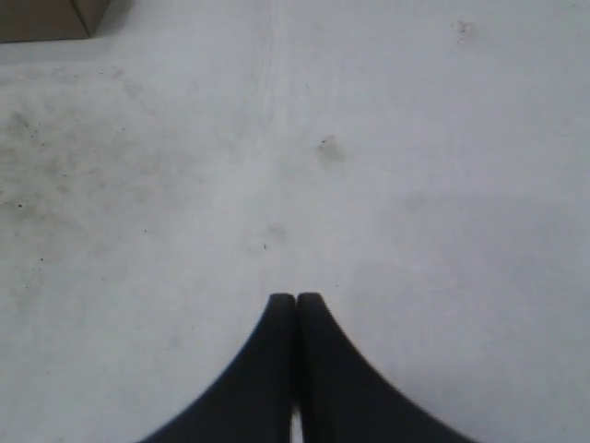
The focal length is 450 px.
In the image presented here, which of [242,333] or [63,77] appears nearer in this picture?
[242,333]

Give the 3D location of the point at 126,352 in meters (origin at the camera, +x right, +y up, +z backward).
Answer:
(-0.073, -0.065, -0.196)

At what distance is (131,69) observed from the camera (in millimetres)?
316

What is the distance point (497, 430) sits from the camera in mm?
171

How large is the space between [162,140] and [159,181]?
3.2cm

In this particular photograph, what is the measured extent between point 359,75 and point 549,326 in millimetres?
186

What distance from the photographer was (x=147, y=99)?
29.7cm

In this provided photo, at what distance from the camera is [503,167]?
247mm

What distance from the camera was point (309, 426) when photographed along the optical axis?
0.283 feet

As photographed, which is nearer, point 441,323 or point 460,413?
point 460,413

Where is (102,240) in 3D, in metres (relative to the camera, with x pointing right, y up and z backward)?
(-0.099, -0.020, -0.232)

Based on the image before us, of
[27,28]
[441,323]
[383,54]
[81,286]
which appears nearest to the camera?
[441,323]

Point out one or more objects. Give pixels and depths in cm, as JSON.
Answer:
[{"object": "box", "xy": [46, 20], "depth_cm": 34.3}]

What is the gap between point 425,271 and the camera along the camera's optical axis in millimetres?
212

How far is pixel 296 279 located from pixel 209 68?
174mm

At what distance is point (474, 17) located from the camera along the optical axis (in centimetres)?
33.2

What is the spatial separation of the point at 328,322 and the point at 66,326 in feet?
0.511

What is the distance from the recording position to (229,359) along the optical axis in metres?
0.192
